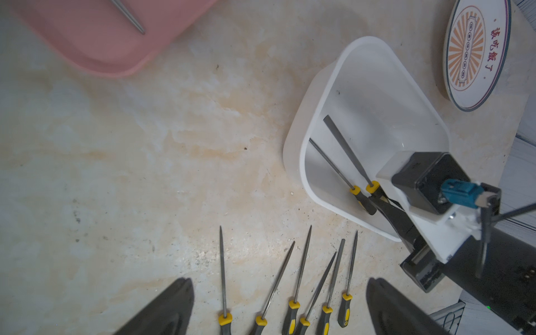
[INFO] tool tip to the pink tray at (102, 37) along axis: 4.5 in
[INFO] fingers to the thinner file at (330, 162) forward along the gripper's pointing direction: 6.9 in
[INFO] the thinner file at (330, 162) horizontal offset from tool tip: right by 3.2 in
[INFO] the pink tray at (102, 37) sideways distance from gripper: left by 5.2 in
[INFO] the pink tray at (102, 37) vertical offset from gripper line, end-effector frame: up by 4.4 in
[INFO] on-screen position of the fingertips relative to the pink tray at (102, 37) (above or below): below
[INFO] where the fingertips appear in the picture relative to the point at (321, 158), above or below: below
